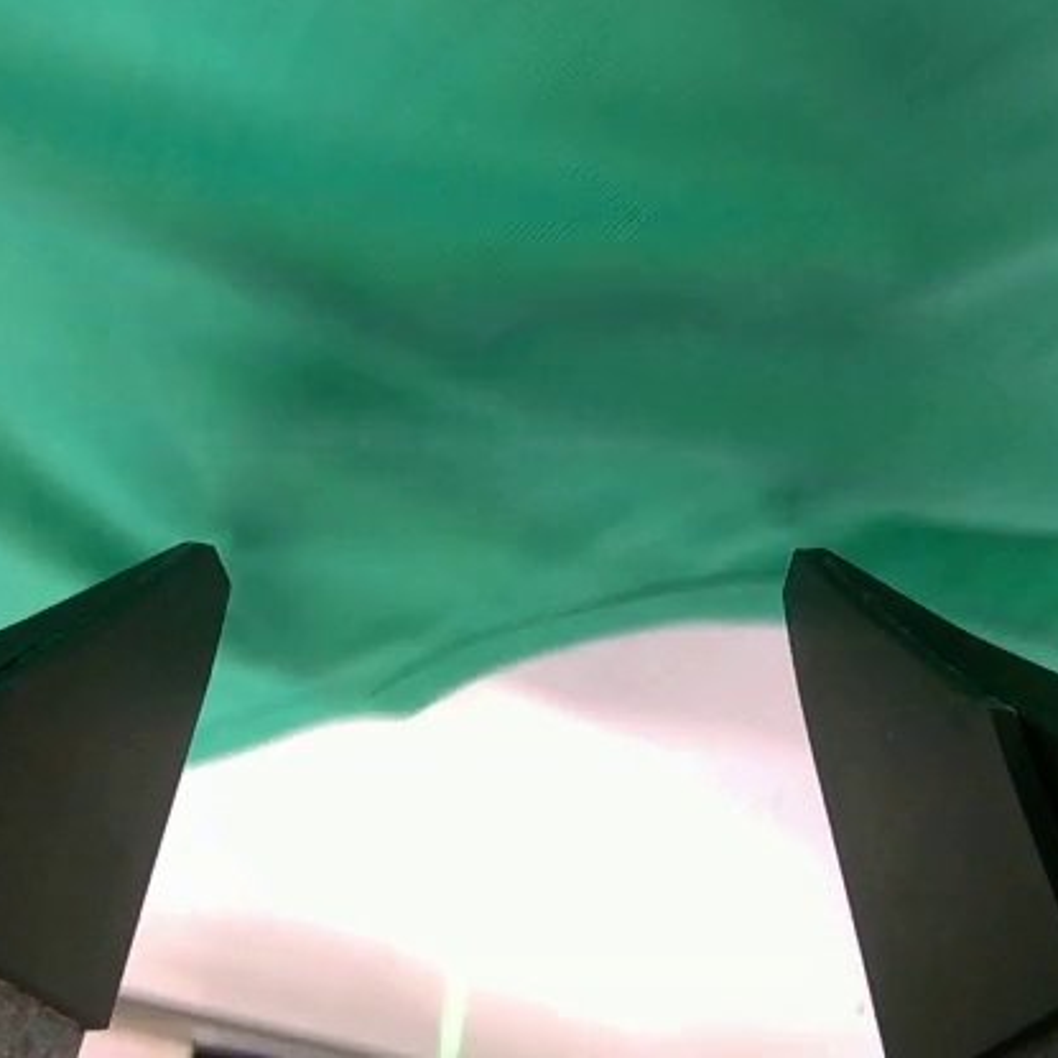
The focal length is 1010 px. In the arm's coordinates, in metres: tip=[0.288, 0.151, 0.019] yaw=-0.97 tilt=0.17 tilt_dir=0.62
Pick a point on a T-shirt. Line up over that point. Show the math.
T-shirt: pixel (513, 240)
Spot straight below the gripper: (503, 521)
Error right in the image ≈ 0.003 m
Error up in the image ≈ 0.050 m
Image right, in the arm's axes = (cos(yaw), sin(yaw)) = (cos(-0.97), sin(-0.97)) = (0.565, -0.825)
Image up, in the arm's axes = (-sin(yaw), cos(yaw)) = (0.825, 0.565)
Move = error right × image right + error up × image up = 0.003 × (0.565, -0.825) + 0.050 × (0.825, 0.565) = (0.043, 0.026) m
Target = tip + move = (0.288, 0.151) + (0.043, 0.026) = (0.331, 0.177) m
Length of the move = √(0.043² + 0.026²) = 0.050 m
Lined up before moving (within 0.02 m)? 0.050 ≥ 0.02, so no
